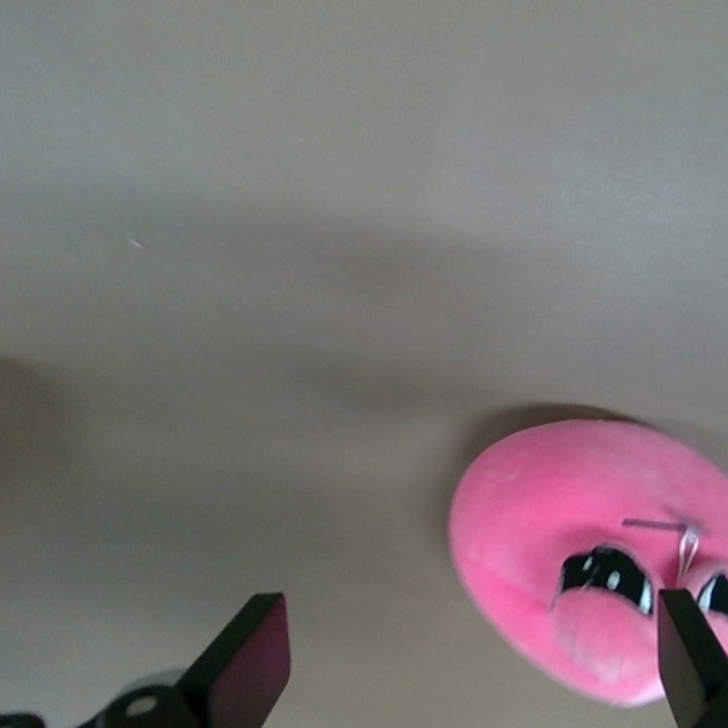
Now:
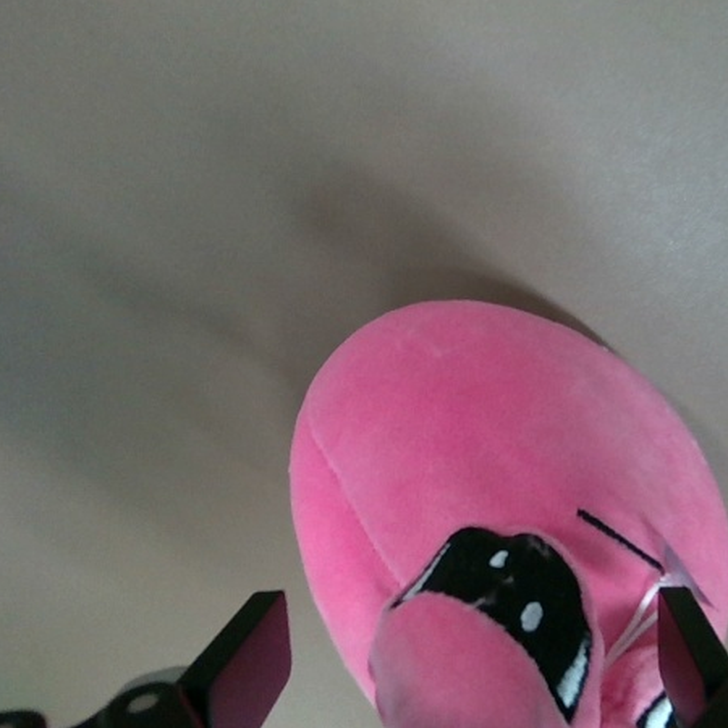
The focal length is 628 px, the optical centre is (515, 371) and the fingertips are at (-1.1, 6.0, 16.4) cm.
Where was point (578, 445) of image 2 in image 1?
[606, 488]
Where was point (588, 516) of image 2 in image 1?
[629, 521]
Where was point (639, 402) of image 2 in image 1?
[633, 442]
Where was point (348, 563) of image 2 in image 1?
[524, 609]
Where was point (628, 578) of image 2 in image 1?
[667, 542]
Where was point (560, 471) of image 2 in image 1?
[603, 506]
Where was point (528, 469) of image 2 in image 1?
[585, 514]
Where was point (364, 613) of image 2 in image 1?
[545, 628]
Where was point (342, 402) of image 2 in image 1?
[475, 529]
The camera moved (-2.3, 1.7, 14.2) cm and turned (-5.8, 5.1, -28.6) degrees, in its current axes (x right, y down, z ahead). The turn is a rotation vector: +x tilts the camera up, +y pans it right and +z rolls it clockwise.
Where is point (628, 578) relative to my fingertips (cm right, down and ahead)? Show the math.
In image 1: (667, 542)
Lens distortion: small
Corrected for the turn = (667, 542) rotated by (5.8, -5.1, 28.6) degrees = (527, 512)
Parallax in x = 527 - 628 = -101 px
Pixels from centre = 527 - 515 = 12 px
Depth = (focal length × move right - pixels from centre × move ahead) / parallax = (628 × (-2.3) - 12 × 14.2) / (-101) = (-1444.4 - 170.4) / (-101) = -1614.8 / (-101) = 16.0 cm
Right of the camera = (x - centre x) × depth / focal length = (628 - 515) × 16.0 / 628 = 2.9 cm
Down from the camera = (y - centre y) × depth / focal length = (578 - 371) × 16.0 / 628 = 5.3 cm
From the fingertips = (right, down, depth) - fingertips = (2.9, 5.3, 16.0) - (-1.1, 6.0, 16.4) = (4.0, -0.7, -0.4) cm
Would closing now pinch that exact spot? maybe
